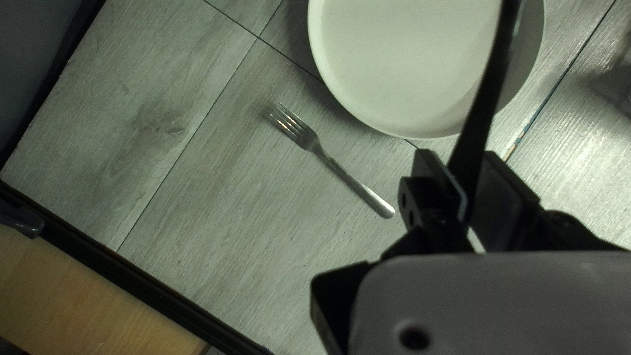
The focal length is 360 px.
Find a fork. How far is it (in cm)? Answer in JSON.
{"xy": [286, 118], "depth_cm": 39.1}
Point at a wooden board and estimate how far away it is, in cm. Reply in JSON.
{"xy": [160, 52], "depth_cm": 38.8}
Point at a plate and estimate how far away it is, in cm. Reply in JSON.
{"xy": [402, 49], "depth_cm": 39.1}
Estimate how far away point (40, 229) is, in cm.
37.6
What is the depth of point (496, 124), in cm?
40.2
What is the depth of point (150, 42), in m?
0.39
